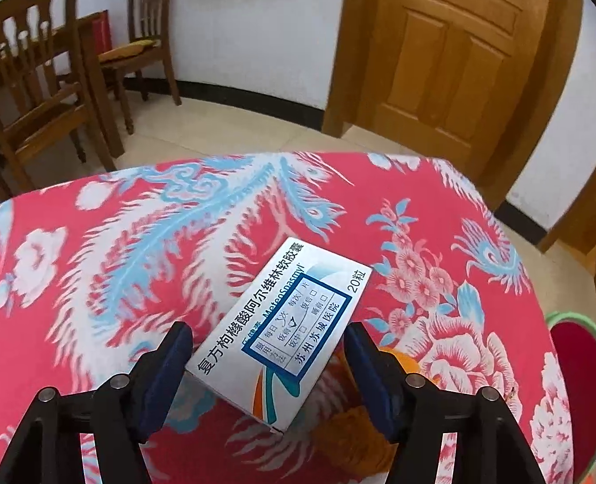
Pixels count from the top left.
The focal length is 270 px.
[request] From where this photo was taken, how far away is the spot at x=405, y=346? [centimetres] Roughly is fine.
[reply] Roughly 14 cm from the viewpoint.
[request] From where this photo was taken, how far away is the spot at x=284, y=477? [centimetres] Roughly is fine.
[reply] Roughly 9 cm from the viewpoint.
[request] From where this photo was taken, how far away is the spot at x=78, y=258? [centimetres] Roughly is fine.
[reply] Roughly 15 cm from the viewpoint.
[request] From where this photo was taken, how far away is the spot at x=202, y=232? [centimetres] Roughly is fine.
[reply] Roughly 17 cm from the viewpoint.
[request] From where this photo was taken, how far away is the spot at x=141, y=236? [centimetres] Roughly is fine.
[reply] Roughly 17 cm from the viewpoint.
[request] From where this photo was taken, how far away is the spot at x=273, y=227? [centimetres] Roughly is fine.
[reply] Roughly 18 cm from the viewpoint.
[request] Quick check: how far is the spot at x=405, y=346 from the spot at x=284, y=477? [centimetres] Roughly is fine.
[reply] roughly 10 cm
